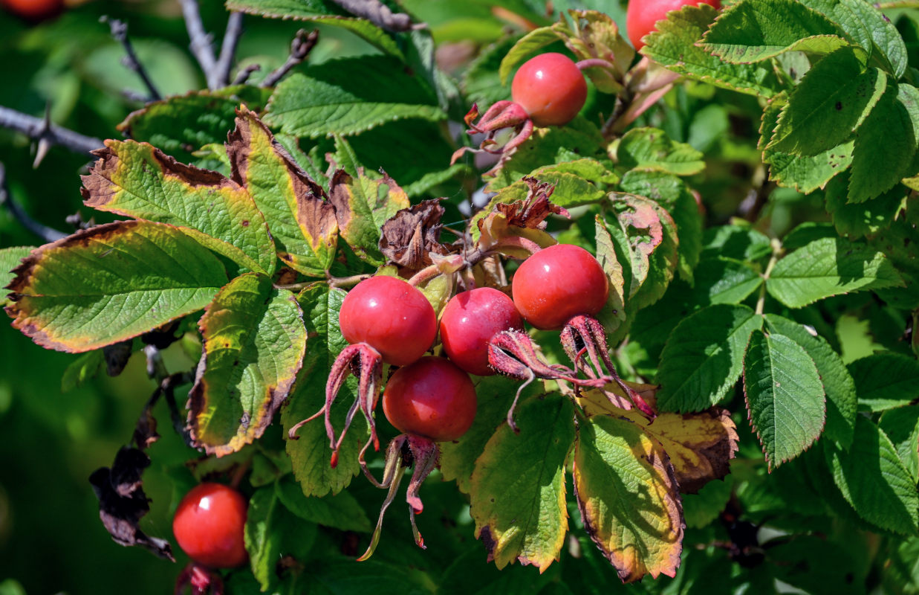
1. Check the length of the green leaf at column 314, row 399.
roughly 46 millimetres
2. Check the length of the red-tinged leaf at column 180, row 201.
roughly 44 millimetres
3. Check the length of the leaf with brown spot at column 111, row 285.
roughly 46 millimetres
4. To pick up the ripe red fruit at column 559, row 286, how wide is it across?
roughly 19 millimetres
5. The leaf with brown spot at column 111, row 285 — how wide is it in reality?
roughly 24 millimetres
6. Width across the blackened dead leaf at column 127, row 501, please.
roughly 13 millimetres
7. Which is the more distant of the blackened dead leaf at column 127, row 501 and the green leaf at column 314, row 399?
the blackened dead leaf
